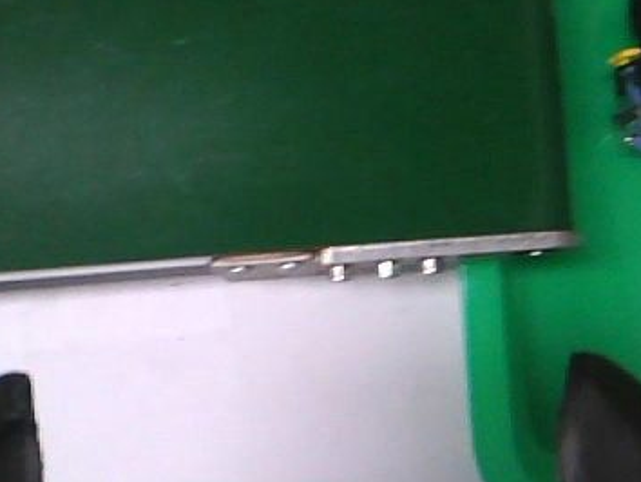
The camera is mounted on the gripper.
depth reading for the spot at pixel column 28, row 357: 33.1 cm.
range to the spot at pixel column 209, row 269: 27.7 cm.
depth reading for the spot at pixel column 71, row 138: 27.3 cm.
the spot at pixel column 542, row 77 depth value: 28.2 cm.
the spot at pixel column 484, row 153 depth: 27.7 cm.
